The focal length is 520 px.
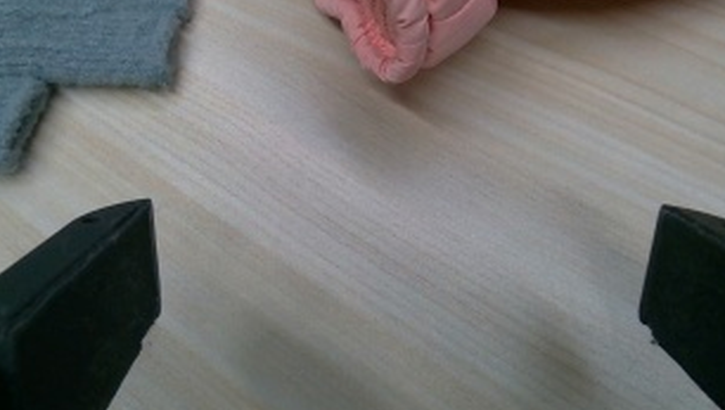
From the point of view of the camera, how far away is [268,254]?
12.3 centimetres

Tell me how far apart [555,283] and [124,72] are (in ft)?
0.414

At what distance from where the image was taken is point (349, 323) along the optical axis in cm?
11.7

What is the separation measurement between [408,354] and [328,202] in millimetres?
41

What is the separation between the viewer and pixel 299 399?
0.364ft

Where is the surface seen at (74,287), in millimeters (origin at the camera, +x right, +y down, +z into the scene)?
(-37, 11, 65)

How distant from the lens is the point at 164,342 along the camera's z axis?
115 mm

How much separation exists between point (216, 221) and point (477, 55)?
0.282 feet

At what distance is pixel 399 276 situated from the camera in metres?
0.122

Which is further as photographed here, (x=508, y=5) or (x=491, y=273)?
(x=508, y=5)

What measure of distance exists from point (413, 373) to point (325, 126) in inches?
2.58

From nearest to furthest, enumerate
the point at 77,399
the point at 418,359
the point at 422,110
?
the point at 77,399, the point at 418,359, the point at 422,110

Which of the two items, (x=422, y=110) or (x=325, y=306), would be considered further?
(x=422, y=110)

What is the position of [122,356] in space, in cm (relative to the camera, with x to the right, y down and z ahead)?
(-3.6, 2.3, 7.7)

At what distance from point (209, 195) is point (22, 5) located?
90mm

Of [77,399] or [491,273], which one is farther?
[491,273]

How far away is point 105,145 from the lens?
13.4cm

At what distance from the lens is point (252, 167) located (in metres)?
0.132

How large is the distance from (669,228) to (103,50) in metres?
0.147

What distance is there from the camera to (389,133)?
5.38 inches

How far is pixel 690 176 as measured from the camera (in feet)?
0.436

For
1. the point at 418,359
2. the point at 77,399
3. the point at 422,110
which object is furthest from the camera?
the point at 422,110

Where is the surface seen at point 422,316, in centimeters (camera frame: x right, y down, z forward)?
(1.4, 2.5, 11.8)
